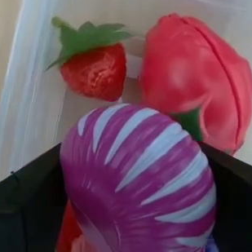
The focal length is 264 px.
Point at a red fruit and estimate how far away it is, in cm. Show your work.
Location: (201, 81)
Opposite edges: (145, 42), (250, 118)
Size in pixels = √((250 − 145)² + (118 − 42)²) = 130 px
True size ≈ 5.5 cm
Depth = focal length × true size / size in pixels = 264 × 5.5 / 130 = 11.2 cm
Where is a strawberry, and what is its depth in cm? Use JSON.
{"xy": [93, 65], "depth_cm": 9.8}
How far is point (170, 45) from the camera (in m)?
0.11
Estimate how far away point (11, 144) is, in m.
0.14
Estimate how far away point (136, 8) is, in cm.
14.4
